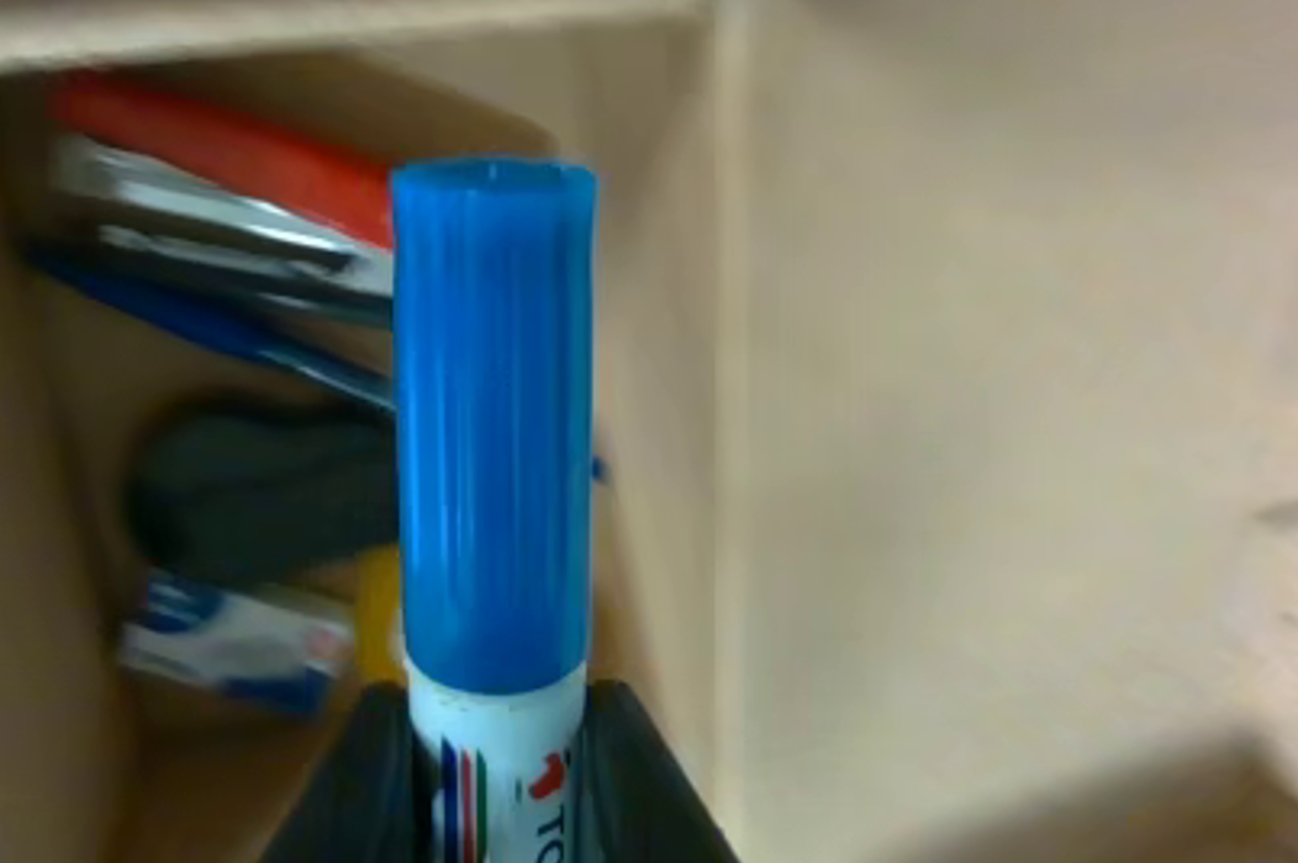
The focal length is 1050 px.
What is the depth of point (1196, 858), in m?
0.22
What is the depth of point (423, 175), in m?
0.07
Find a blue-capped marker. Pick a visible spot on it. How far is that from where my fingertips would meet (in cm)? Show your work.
Where the fingertips would meet: at (500, 736), depth ≈ 9.5 cm
Blue-capped marker: at (491, 214), depth ≈ 7.0 cm
Forward = object depth - fingertip depth = 7.0 - 9.5 = -2.5 cm
Right of the fingertips ≈ 0.0 cm
Down from the fingertips ≈ -4.4 cm
Distance = sqrt(forward^2 + right^2 + down^2) = sqrt((-2.5)^2 + 0.0^2 + (-4.4)^2) = 5.1 cm
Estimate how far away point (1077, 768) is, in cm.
20.7
